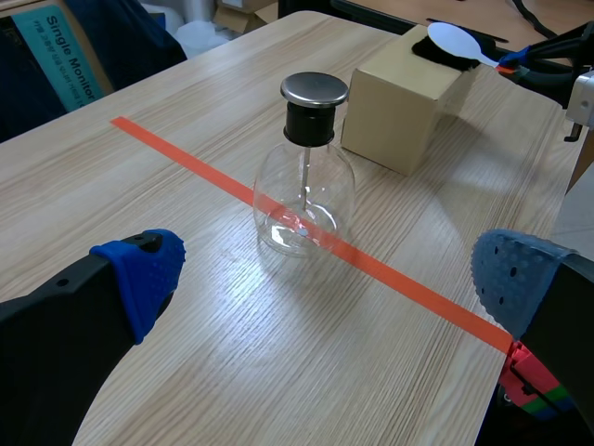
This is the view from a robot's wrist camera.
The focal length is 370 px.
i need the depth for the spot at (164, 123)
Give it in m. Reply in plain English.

The distance between the lens and the spot at (164, 123) is 0.482 metres.

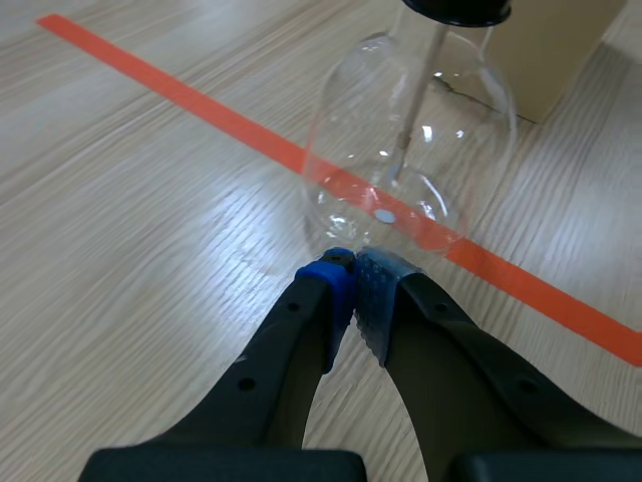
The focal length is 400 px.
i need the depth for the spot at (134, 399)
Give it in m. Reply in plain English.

The distance between the lens and the spot at (134, 399) is 0.161 metres.

